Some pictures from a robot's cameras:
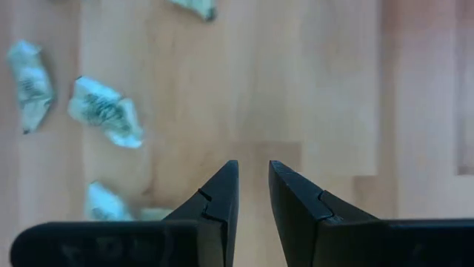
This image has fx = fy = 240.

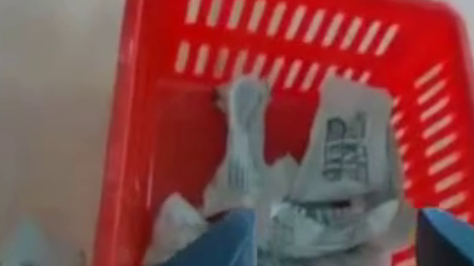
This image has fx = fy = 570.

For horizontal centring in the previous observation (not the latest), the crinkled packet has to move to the right.
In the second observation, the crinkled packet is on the right.
